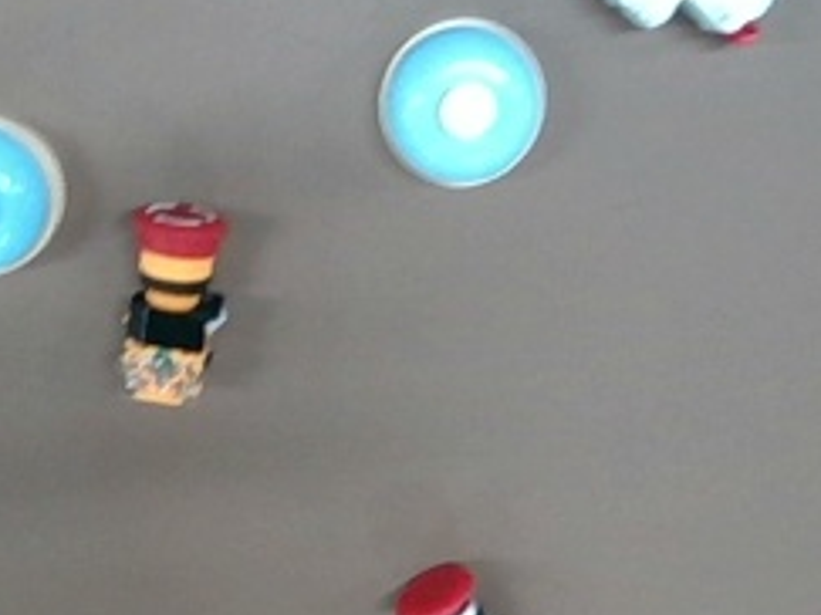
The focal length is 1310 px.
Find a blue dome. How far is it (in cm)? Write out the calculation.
Pixel: (461, 86)
Edge pixels: (402, 163), (522, 43)
Size in pixels = sqrt((522 - 402)^2 + (163 - 43)^2) = 170 px
Actual size: about 6.2 cm
Depth = focal length * actual size / size in pixels = 1310 * 6.2 / 170 = 47.8 cm
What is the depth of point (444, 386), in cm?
55.7
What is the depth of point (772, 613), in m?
0.586
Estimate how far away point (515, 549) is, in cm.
58.0
